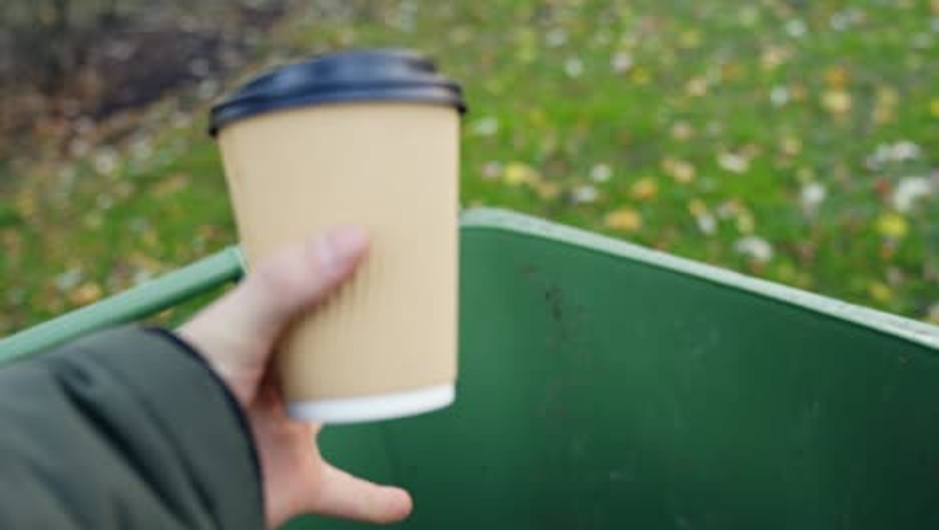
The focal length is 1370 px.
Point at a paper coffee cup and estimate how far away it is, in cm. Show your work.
Position in the image: (376, 187)
Opposite edges: (328, 55), (388, 416)
Apparent size = √((388 - 328)² + (416 - 55)²) = 366 px
Real size ≈ 12.8 cm
Depth = focal length × real size / apparent size = 1370 × 12.8 / 366 = 47.9 cm
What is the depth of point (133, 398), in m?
0.45
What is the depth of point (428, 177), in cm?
48.2
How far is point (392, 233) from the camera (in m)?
0.48
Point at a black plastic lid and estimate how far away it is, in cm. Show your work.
Position in the image: (340, 85)
Opposite edges: (213, 107), (458, 85)
Apparent size = √((458 - 213)² + (107 - 85)²) = 246 px
Real size ≈ 8.4 cm
Depth = focal length × real size / apparent size = 1370 × 8.4 / 246 = 46.8 cm
